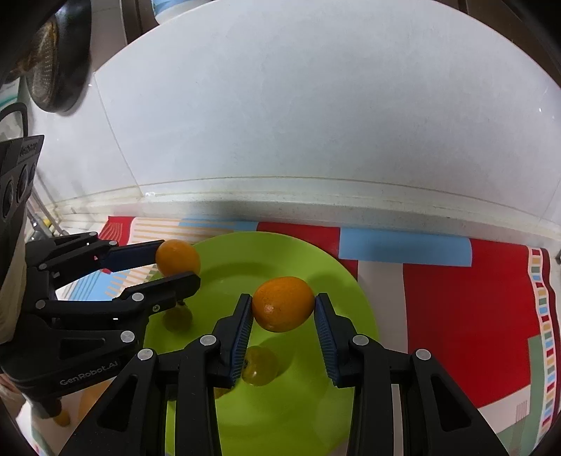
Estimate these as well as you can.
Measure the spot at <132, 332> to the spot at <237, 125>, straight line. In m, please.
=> 0.176 metres.
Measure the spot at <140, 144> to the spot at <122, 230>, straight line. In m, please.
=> 0.144 metres.
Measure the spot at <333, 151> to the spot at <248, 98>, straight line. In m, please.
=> 0.087 metres.
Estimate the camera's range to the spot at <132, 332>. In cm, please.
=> 7.1 centimetres.
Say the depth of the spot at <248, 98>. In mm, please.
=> 149 millimetres.
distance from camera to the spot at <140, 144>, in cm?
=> 19.7 centimetres.
